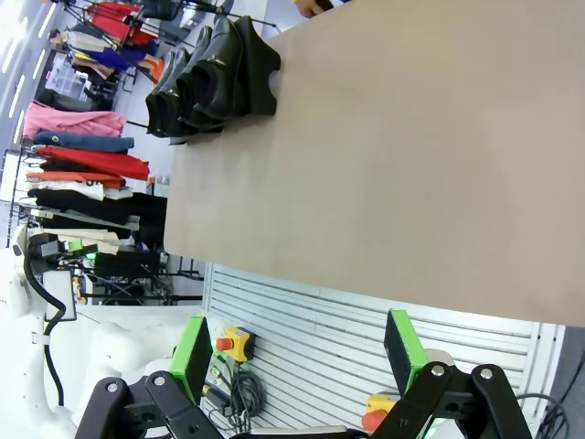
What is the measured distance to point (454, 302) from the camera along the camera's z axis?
0.417 metres

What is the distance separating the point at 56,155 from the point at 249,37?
1570 mm

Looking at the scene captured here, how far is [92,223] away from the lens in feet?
5.997

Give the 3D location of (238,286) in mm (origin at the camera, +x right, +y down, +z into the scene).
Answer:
(-169, 186, 991)

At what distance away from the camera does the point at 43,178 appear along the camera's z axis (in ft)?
4.991

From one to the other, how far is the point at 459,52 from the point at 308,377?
29.79 inches

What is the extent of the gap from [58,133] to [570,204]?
2.210m

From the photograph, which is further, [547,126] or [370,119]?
[370,119]

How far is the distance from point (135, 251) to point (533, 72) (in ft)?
10.939

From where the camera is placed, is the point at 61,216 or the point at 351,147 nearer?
the point at 351,147

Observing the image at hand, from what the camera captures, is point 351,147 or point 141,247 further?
point 141,247

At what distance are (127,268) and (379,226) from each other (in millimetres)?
2906

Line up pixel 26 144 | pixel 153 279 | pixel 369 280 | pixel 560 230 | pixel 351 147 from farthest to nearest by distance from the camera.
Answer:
pixel 153 279 > pixel 26 144 > pixel 351 147 > pixel 369 280 > pixel 560 230

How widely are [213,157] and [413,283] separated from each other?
2.155 feet

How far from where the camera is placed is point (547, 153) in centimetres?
33.8

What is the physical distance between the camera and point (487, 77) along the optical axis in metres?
0.400

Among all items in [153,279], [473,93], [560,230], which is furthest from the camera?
[153,279]

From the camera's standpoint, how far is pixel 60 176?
160.6 centimetres

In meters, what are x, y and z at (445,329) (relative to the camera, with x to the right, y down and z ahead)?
(0.276, 0.190, 0.543)

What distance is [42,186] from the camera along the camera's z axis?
5.027 ft

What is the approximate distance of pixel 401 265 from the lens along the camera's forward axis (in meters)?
0.483

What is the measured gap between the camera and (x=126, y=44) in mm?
3520

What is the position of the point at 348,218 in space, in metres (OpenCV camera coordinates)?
(0.093, -0.012, 0.563)
